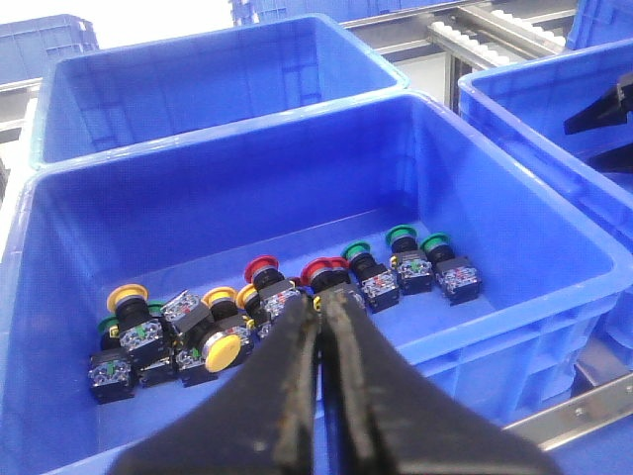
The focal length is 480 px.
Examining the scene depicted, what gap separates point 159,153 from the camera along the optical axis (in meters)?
0.489

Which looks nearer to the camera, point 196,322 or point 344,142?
point 196,322

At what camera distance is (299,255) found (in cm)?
58.1

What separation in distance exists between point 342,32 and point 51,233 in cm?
48.1

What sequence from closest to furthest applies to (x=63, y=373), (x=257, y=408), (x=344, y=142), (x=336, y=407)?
1. (x=257, y=408)
2. (x=336, y=407)
3. (x=63, y=373)
4. (x=344, y=142)

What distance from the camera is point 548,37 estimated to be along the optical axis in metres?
1.044

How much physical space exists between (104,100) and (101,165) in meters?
0.326

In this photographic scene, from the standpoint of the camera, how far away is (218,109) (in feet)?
2.682

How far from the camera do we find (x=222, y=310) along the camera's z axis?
49.2cm

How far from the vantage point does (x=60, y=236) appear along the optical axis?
19.04 inches

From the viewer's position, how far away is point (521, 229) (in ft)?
1.399

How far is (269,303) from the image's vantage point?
1.518 feet

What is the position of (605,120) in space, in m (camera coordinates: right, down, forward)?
(0.338, -0.112, 0.574)

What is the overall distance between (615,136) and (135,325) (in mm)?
687

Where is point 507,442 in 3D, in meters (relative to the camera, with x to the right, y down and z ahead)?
(0.022, 0.026, 0.056)

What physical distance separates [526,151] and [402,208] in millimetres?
191

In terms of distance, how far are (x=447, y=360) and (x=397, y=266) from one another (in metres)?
0.221

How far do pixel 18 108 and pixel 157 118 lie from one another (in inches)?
19.34

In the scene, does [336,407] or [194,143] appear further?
[194,143]

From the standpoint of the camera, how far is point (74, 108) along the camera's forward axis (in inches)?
28.16

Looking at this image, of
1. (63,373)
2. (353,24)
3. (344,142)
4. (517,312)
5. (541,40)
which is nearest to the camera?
(517,312)

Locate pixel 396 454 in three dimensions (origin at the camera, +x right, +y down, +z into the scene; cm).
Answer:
(0.8, 2.6, 5.3)

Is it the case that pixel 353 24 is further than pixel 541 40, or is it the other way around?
pixel 353 24
